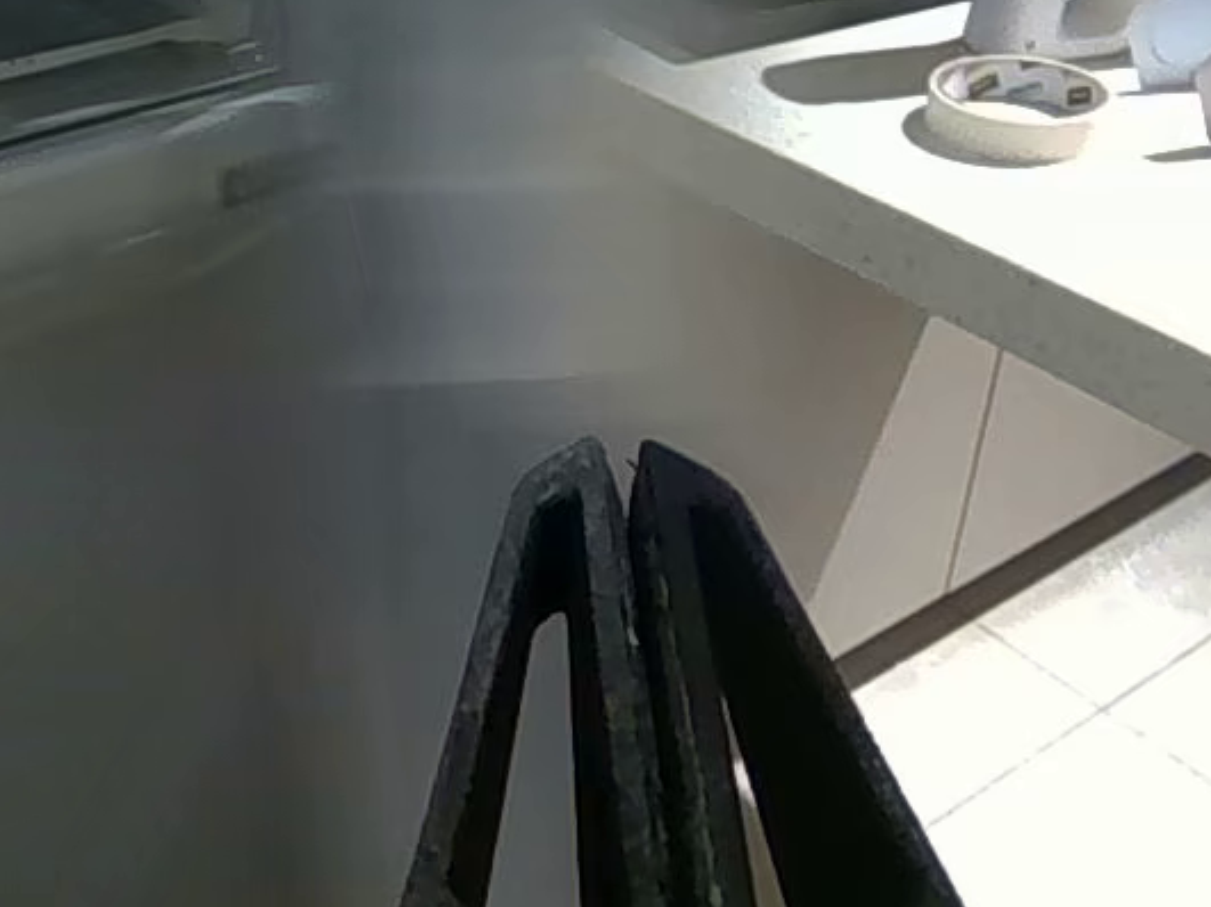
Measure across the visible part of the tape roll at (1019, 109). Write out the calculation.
Real size: about 8.7 cm
Edge pixels: (920, 109), (1100, 109)
Apparent size = 1100 - 920 = 180 px
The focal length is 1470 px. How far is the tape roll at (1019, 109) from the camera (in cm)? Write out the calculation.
Depth = focal length * real size / apparent size = 1470 * 8.7 / 180 = 71.0 cm
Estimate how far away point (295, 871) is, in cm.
96.1
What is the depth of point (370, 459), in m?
0.815
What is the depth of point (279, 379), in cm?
74.9
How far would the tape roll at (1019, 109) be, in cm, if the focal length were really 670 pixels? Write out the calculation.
Depth = focal length * real size / apparent size = 670 * 8.7 / 180 = 32.4 cm
